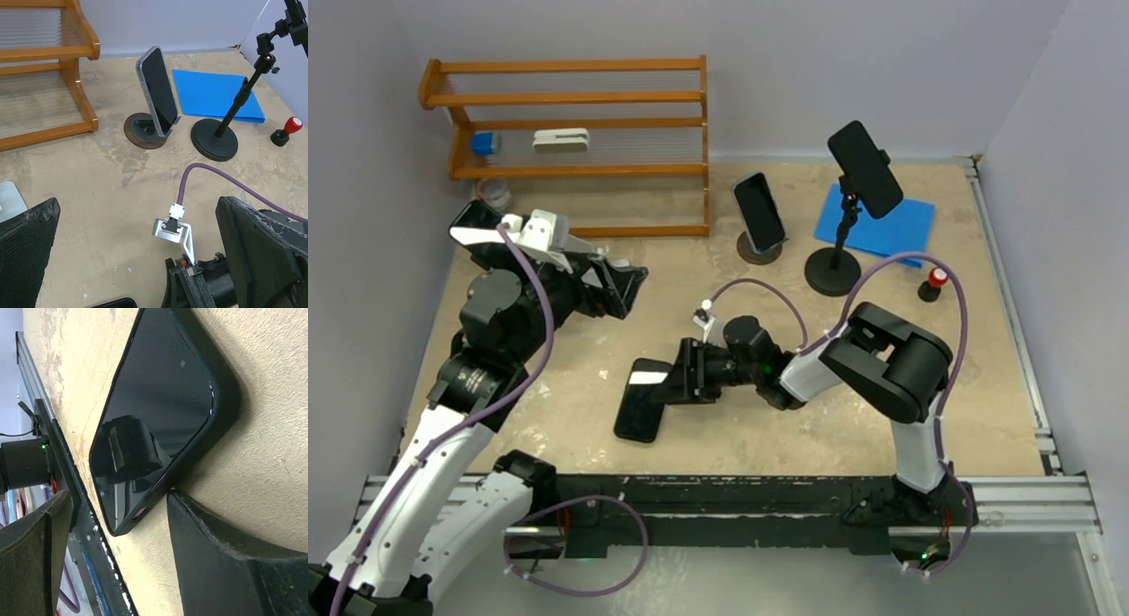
> aim check on the phone located at (160, 398), tolerance 2 cm
Write 1 for yes and 0 for no.
0
> After going 0.97 cm forward, am I still short of the phone located at (160, 398)? Write 1 for yes and 0 for no.
1
